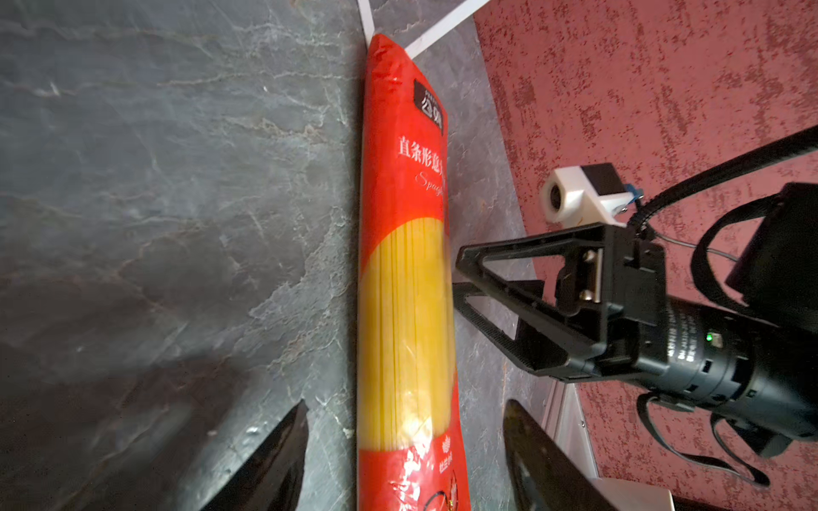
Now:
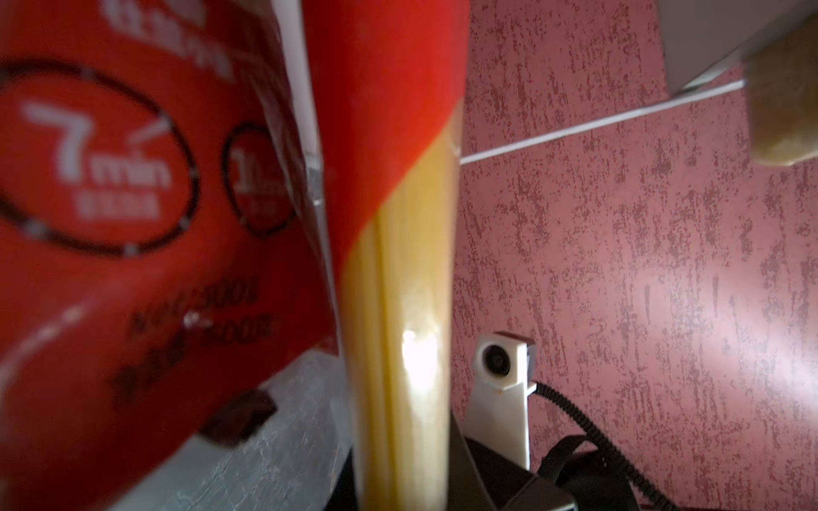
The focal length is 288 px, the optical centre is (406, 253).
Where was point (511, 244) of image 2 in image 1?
[745, 135]
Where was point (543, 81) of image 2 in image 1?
out of view
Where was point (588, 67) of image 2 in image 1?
out of view
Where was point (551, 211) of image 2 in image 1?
out of view
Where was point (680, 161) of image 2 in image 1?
out of view
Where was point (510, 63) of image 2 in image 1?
out of view
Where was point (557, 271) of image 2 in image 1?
out of view
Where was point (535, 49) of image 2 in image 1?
out of view
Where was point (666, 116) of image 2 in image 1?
out of view
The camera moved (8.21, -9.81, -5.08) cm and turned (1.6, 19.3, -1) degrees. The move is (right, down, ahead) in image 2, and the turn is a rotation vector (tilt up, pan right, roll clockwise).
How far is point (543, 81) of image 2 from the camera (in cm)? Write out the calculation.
Match in image 1: out of view, so can't triangulate
Depth by eye ≈ 43.9 cm
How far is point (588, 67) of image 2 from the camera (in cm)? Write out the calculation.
Match in image 1: out of view, so can't triangulate
Depth by eye ≈ 42.1 cm
